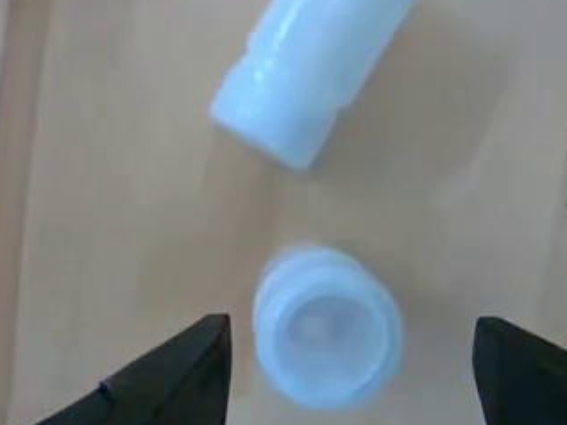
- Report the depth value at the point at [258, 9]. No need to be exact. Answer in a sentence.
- In camera coordinates, the point at [258, 9] has a depth of 175 mm.
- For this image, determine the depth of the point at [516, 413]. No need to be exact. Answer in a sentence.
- Looking through the camera, the point at [516, 413] is about 86 mm away.
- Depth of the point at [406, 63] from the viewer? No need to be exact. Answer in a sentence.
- The camera is separated from the point at [406, 63] by 177 mm.
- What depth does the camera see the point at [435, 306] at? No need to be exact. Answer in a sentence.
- The camera is separated from the point at [435, 306] by 177 mm.
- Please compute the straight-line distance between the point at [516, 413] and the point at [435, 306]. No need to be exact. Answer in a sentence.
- The Euclidean distance from the point at [516, 413] to the point at [435, 306] measures 92 mm.
